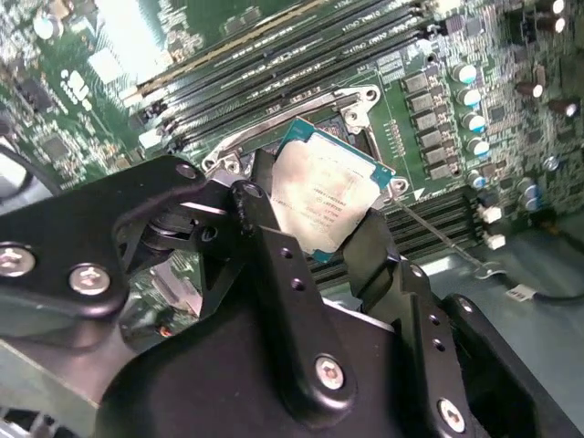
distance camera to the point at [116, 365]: 6 cm.
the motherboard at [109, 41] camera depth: 17 cm.
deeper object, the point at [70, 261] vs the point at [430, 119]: The point at [430, 119].
